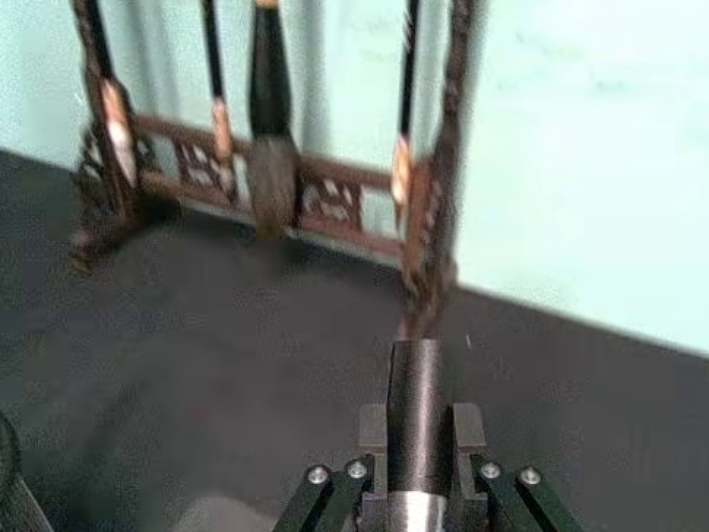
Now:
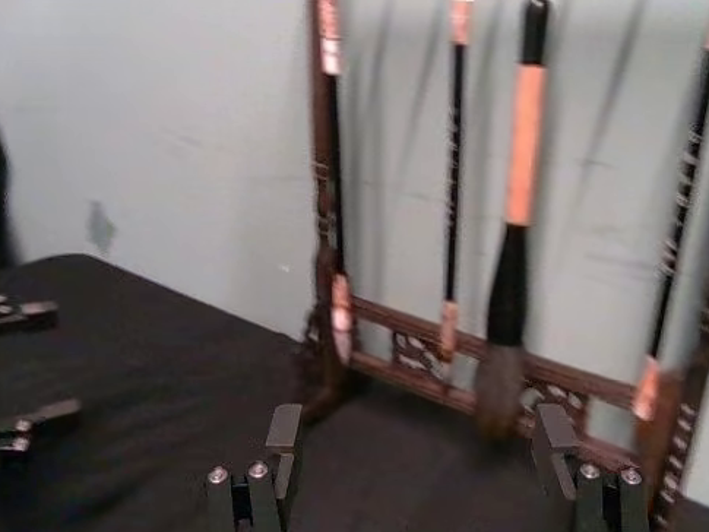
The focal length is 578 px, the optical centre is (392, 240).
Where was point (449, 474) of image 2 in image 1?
[245, 283]
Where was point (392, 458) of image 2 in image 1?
[190, 273]
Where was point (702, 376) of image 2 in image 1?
[449, 153]
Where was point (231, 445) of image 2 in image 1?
[17, 275]
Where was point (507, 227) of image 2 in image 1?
[257, 7]
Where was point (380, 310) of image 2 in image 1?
[160, 122]
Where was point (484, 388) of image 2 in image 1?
[254, 184]
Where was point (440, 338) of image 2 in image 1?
[216, 143]
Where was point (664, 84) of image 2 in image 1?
out of view
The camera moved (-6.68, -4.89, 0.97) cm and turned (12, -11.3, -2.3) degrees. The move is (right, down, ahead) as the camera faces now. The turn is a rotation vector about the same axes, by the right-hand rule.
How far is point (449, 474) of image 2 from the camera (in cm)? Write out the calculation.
In image 1: (245, 283)
Lens distortion: small
Corrected for the turn = (245, 283) rotated by (-12, 11.3, 2.3) degrees = (355, 402)
Shift in x = 355 − 449 = -94 px
Pixels from centre = 355 − 392 = -37 px
Depth = (focal length × move right − pixels from centre × move ahead) / shift = (578 × (-6.68) − (-37) × 0.97) / (-94) = (-3861.04 − (-35.89)) / (-94) = -3825.15 / (-94) = 40.7 cm
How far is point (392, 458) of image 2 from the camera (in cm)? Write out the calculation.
In image 1: (190, 273)
Lens distortion: small
Corrected for the turn = (190, 273) rotated by (-12, 11.3, 2.3) degrees = (304, 388)
Shift in x = 304 − 392 = -88 px
Pixels from centre = 304 − 392 = -88 px
Depth = (focal length × move right − pixels from centre × move ahead) / shift = (578 × (-6.68) − (-88) × 0.97) / (-88) = (-3861.04 − (-85.36)) / (-88) = -3775.68 / (-88) = 42.9 cm
